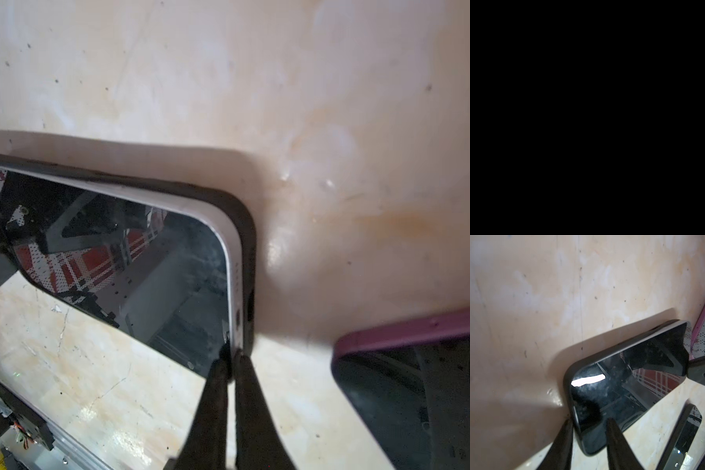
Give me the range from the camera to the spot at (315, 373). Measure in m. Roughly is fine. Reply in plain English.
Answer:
The depth is 0.10 m.
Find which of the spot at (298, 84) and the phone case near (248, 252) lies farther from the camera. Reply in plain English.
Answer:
The phone case near (248, 252) is farther.
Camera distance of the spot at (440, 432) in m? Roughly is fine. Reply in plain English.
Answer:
Depth: 0.08 m.
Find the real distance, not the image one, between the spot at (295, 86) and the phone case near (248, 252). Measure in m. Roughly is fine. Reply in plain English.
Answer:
It's about 0.04 m.
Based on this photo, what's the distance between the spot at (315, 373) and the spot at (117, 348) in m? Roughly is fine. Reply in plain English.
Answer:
Approximately 0.13 m.
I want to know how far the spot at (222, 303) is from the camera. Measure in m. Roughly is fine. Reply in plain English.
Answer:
0.09 m from the camera.
